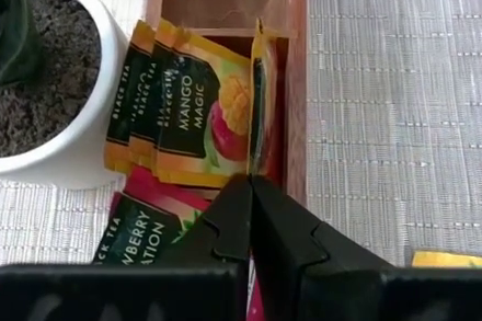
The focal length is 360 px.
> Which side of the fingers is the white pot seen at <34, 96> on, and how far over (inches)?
3.5 inches left.
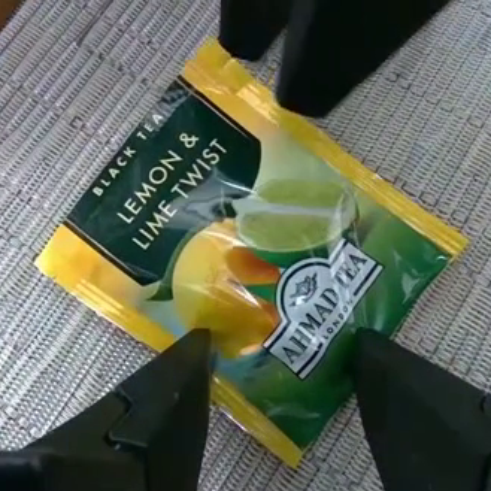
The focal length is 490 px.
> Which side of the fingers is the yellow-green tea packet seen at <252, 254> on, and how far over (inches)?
0.4 inches left.
